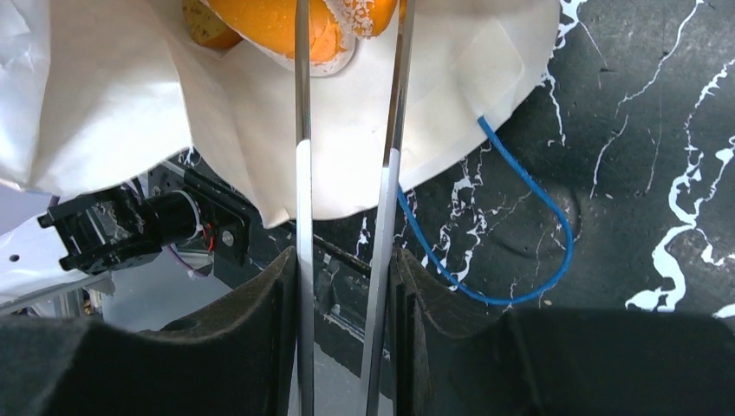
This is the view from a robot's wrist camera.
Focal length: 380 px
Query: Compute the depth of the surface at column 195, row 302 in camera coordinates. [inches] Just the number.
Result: 22.0
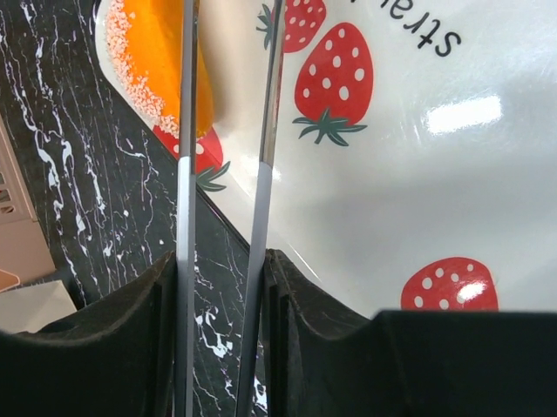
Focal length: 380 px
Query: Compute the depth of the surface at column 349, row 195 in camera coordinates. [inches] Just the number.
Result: 8.9
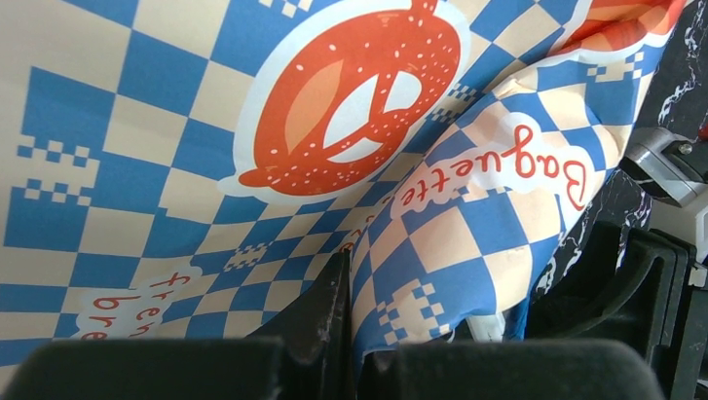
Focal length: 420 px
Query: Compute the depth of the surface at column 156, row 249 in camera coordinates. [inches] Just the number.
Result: 4.4
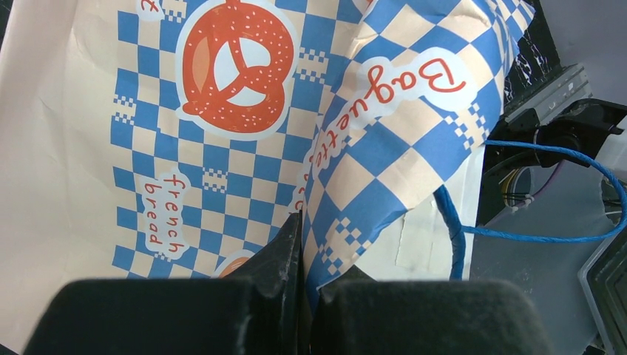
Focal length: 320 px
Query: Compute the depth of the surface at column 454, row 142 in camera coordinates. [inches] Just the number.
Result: 3.3
